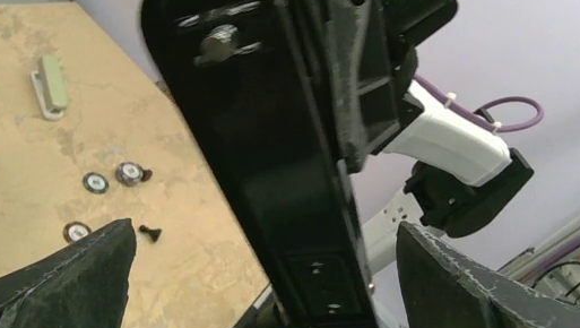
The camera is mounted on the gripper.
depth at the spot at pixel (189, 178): 89.2 centimetres.
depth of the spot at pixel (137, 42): 104.3 centimetres.
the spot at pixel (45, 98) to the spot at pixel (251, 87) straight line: 75.1 centimetres.
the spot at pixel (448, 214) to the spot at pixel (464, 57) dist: 38.2 centimetres.
